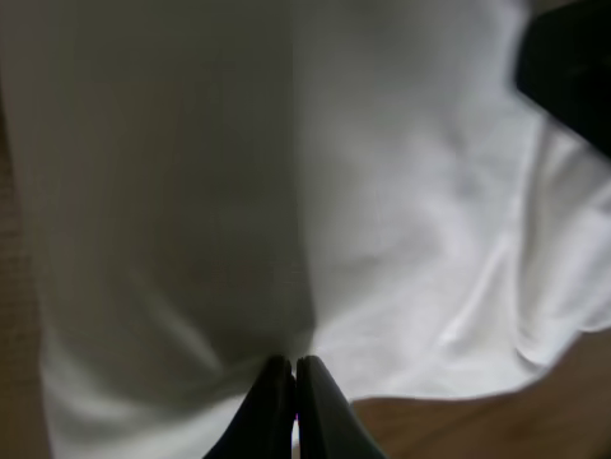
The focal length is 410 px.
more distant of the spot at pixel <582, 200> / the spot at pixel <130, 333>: the spot at pixel <582, 200>
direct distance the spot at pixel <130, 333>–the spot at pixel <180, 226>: 4.0 centimetres
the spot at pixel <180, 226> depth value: 11.6 centimetres
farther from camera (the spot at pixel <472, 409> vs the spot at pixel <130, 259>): the spot at pixel <472, 409>
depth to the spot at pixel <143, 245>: 11.5 centimetres
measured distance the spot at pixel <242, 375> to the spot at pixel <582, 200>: 15.1 centimetres
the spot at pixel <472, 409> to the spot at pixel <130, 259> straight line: 20.5 centimetres
